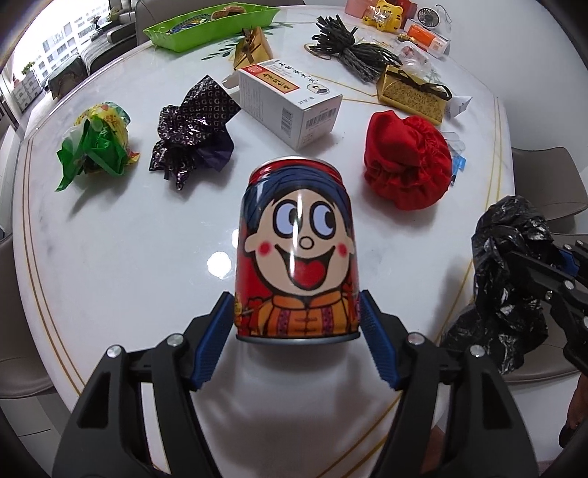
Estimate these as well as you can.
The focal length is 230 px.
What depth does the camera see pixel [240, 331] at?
It's 0.089 meters away.
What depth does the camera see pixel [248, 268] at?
It's 0.094 meters away.
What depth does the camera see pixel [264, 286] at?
It's 0.087 meters away.
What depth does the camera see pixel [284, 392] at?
It's 0.121 meters away.
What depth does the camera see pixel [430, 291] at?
It's 0.158 meters away.
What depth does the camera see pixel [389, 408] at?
It's 0.122 meters away.
